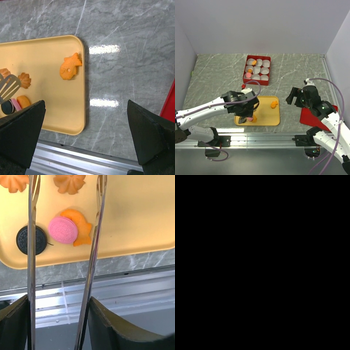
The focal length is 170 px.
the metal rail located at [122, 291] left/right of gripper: right
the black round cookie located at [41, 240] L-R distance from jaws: 32 millimetres left
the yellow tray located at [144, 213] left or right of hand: right
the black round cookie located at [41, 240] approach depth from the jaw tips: 123 millimetres
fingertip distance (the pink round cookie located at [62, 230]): 126 millimetres
